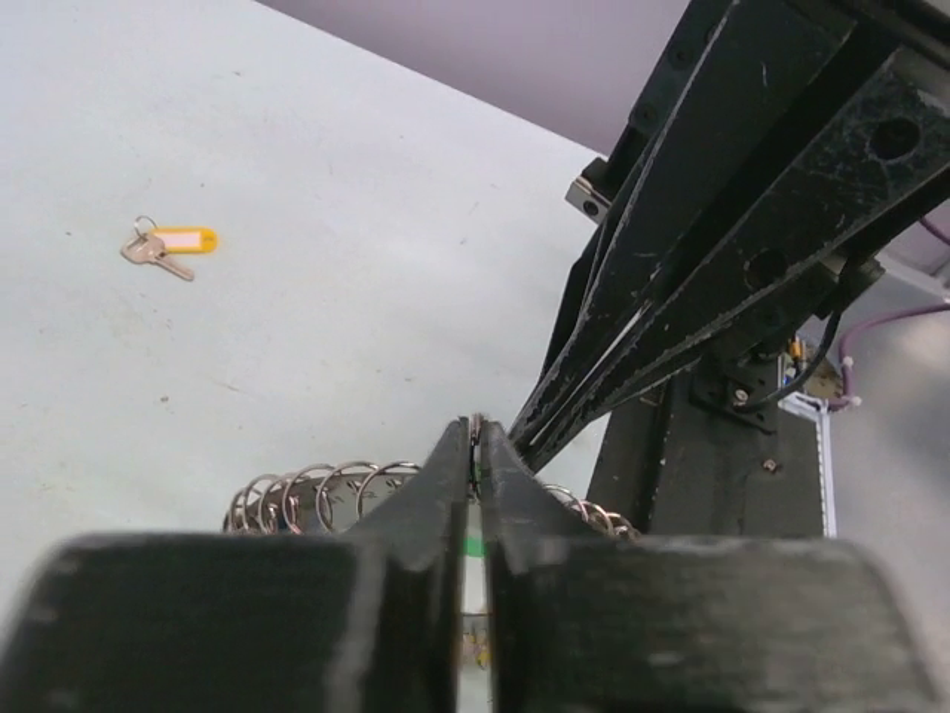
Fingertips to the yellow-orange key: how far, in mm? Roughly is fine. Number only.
358

